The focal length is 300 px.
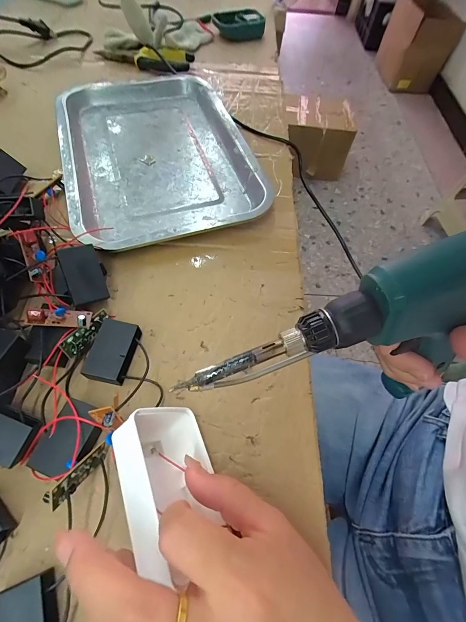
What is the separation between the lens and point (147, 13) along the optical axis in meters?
0.583

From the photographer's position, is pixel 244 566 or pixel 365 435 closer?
pixel 244 566

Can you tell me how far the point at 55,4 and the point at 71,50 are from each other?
209mm

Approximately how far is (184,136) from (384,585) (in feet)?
1.787

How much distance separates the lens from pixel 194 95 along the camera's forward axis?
444 millimetres

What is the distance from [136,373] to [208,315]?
0.077 metres

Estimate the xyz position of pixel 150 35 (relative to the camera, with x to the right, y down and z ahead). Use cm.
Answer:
(-13.4, -44.8, 48.4)

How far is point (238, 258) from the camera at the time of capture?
11.85 inches

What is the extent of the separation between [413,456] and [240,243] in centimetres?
29.7

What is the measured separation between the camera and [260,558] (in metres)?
0.130

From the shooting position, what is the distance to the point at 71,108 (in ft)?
1.290

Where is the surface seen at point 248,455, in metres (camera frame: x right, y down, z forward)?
(0.011, 0.104, 0.215)

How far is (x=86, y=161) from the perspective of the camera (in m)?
0.359

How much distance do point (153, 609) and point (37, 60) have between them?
0.716m

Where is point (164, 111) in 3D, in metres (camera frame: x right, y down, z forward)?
(-0.097, -0.282, 0.422)

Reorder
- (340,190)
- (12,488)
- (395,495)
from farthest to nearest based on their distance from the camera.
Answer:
1. (340,190)
2. (395,495)
3. (12,488)

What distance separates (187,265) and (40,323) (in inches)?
5.25

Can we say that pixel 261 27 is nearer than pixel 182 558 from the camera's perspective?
No

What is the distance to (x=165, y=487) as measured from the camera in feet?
0.607

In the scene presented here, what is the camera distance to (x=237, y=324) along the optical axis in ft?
0.871

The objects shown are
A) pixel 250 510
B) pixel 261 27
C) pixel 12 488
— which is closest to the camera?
pixel 250 510

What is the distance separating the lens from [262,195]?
12.77 inches

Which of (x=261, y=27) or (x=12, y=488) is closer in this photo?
(x=12, y=488)
